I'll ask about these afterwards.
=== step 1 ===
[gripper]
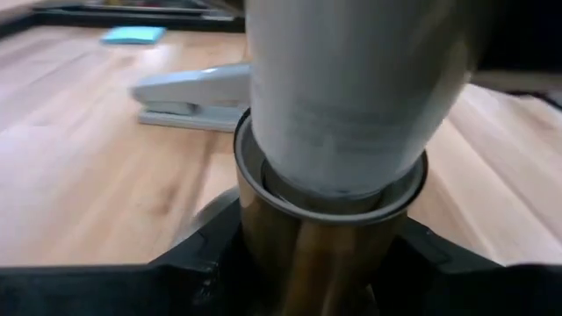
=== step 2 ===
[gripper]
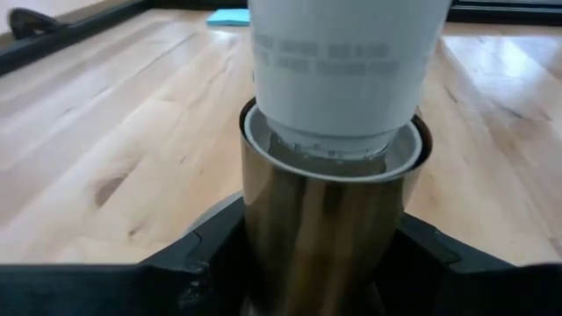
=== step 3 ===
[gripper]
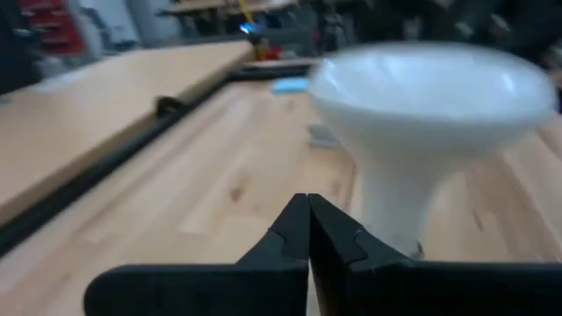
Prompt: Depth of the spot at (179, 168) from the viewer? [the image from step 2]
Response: 17.8 centimetres

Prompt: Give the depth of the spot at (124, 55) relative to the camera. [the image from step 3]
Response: 113.3 centimetres

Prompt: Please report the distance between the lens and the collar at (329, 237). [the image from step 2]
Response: 6.1 centimetres

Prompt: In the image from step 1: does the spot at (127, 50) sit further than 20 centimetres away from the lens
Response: yes

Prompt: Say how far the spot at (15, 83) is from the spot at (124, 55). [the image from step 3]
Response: 36.0 centimetres

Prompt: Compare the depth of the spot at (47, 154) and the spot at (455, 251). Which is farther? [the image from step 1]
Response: the spot at (47, 154)

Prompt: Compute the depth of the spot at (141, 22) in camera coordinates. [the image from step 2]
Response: 41.4 centimetres

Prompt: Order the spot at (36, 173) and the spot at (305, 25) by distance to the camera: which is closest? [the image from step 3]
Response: the spot at (36, 173)

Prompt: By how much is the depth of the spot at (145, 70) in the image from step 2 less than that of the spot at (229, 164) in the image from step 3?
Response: 9.2 centimetres

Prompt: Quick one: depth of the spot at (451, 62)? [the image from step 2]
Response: 30.6 centimetres

